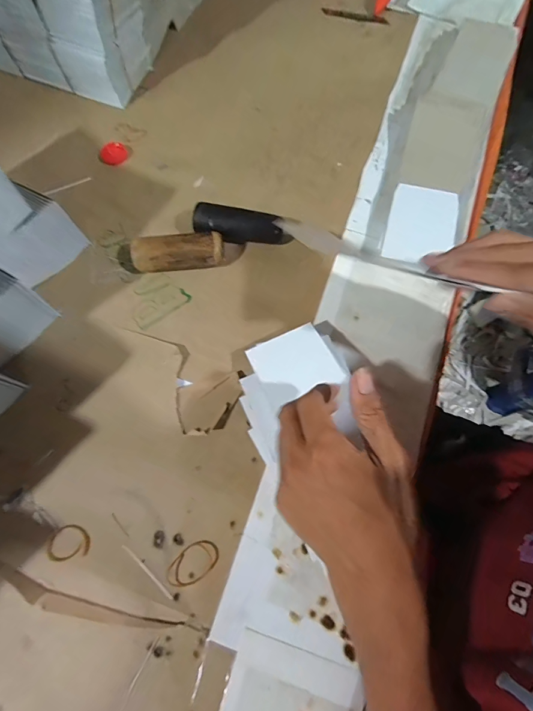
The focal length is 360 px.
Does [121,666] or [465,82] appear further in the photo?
[465,82]

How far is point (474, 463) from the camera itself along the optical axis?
1.359 ft

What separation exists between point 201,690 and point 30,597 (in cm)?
16.8

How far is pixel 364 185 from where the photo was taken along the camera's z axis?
46.9cm

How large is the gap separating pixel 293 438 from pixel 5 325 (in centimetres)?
31.5

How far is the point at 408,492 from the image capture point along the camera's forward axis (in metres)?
0.23

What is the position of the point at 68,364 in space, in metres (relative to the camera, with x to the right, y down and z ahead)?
(-0.213, 0.009, 0.392)

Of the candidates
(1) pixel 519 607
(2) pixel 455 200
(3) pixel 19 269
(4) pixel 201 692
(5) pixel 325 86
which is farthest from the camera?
(5) pixel 325 86

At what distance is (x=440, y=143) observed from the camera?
45.7 centimetres

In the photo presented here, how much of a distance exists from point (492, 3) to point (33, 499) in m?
0.89

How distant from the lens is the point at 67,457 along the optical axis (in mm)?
365

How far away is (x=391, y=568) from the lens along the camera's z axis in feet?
0.71

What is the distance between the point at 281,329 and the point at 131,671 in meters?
0.34

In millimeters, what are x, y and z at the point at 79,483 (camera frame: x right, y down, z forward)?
(-183, 125, 357)

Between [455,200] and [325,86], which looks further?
[325,86]

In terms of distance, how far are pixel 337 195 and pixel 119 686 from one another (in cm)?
55.1

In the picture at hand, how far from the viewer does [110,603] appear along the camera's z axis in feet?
1.06

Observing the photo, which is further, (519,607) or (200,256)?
(200,256)

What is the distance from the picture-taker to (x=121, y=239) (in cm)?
44.5

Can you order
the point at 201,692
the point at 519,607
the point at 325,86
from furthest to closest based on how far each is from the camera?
the point at 325,86, the point at 201,692, the point at 519,607

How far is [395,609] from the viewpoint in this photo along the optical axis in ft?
0.71

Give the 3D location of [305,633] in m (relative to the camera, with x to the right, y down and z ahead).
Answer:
(0.034, 0.242, 0.317)

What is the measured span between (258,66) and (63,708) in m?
0.77
